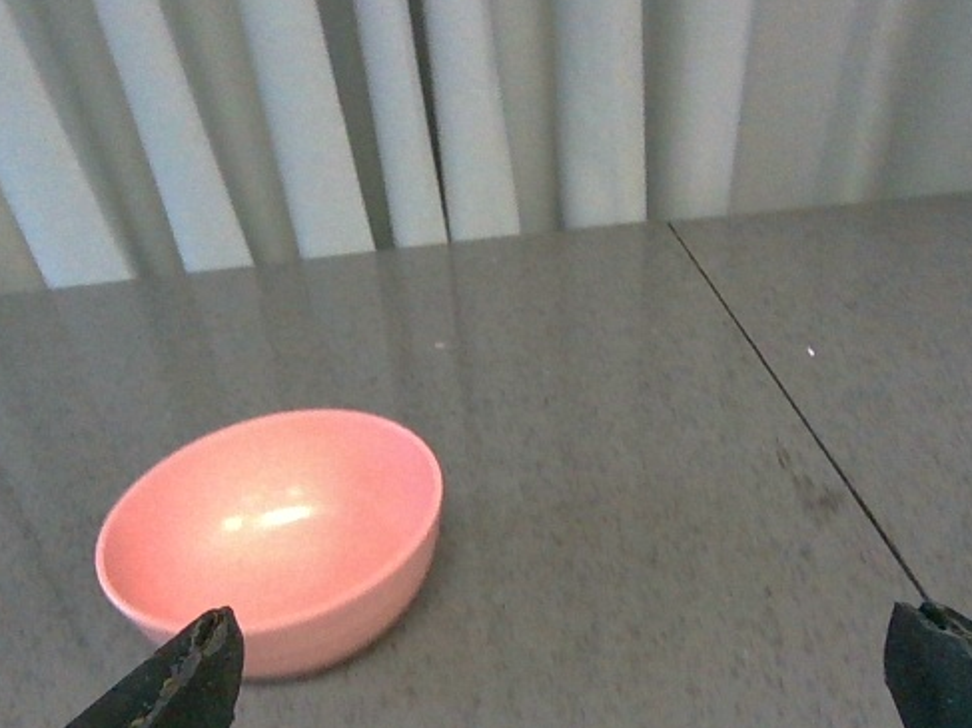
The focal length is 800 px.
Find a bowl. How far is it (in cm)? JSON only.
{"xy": [294, 517], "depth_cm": 37.6}
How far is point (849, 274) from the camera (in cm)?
55.8
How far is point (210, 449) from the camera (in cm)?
35.8
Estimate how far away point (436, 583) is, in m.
0.343
